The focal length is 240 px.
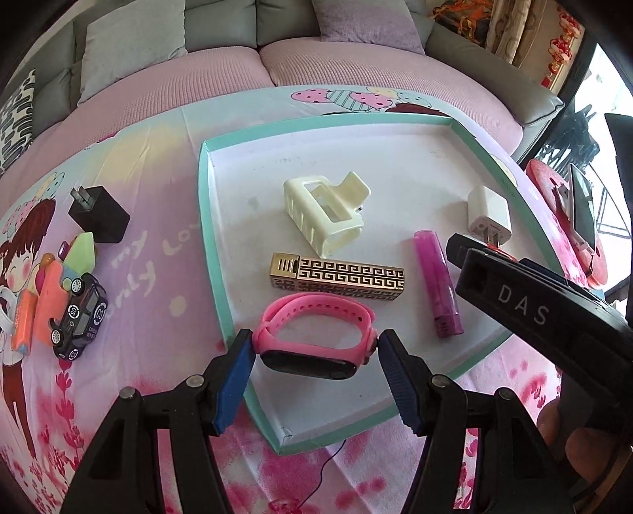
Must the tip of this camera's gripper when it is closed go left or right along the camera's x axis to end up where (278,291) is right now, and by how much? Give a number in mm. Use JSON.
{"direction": "left", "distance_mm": 23}

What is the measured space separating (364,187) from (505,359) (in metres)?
0.173

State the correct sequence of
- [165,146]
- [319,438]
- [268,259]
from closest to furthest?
[319,438] < [268,259] < [165,146]

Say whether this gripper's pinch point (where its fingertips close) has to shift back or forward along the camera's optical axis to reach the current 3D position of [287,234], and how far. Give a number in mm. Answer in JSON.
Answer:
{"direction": "forward", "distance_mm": 39}

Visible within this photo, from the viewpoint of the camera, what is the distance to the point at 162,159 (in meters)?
0.203

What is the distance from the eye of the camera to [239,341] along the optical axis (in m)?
0.100

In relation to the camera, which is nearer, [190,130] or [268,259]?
[268,259]

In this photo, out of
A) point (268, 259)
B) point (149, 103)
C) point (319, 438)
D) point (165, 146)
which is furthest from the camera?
point (149, 103)

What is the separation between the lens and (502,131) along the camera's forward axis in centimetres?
47.7

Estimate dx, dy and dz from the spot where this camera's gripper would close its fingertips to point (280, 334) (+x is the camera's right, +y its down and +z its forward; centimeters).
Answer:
(-2.1, 0.3, 1.1)

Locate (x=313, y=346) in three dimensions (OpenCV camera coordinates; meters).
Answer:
(-0.001, 0.034, 0.108)

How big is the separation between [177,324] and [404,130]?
11.40 inches

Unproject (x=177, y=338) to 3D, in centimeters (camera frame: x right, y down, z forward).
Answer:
(-9.0, 4.3, 13.6)

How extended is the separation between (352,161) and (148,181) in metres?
0.202

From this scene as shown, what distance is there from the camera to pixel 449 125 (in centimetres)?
23.1

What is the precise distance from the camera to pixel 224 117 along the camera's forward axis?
23.7 centimetres

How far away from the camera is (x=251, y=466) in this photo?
0.106 metres

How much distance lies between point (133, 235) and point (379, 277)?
0.657ft

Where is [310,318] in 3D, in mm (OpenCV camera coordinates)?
(-3, 28, 147)

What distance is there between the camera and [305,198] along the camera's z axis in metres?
0.144

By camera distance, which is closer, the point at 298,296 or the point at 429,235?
the point at 298,296

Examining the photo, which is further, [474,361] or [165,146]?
[165,146]

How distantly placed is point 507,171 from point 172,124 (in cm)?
45.1

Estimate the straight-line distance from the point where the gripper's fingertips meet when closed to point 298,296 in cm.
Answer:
2.4

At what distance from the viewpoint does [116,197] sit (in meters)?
0.180

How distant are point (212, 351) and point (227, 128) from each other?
0.232 metres

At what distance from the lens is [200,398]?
6.6 cm
